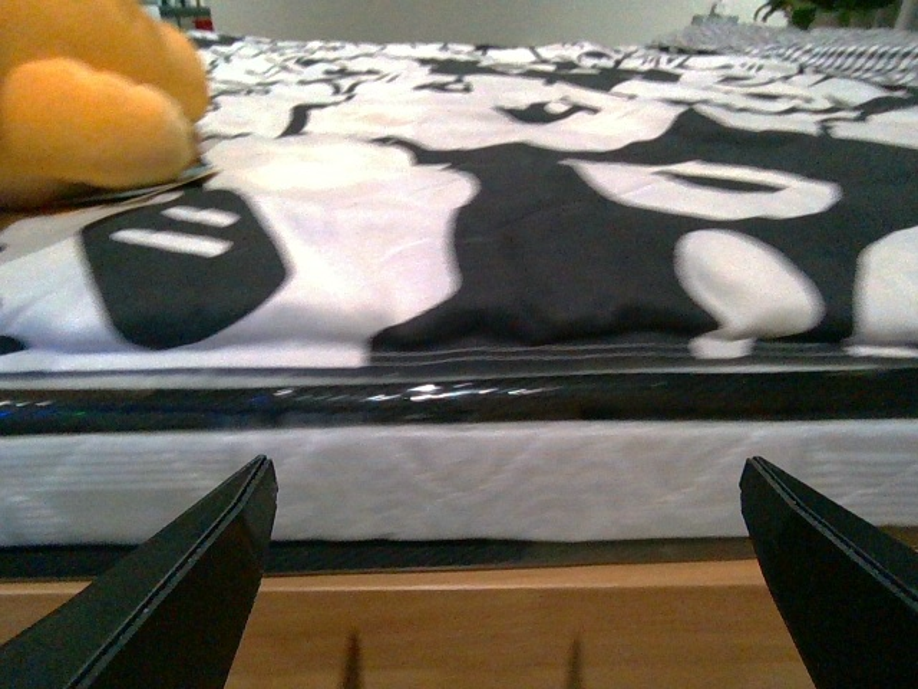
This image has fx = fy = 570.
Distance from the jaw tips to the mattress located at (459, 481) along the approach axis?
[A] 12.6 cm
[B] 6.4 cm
[B]
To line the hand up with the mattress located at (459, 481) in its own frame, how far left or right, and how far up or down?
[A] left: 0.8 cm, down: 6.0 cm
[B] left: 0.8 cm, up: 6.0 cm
[A]
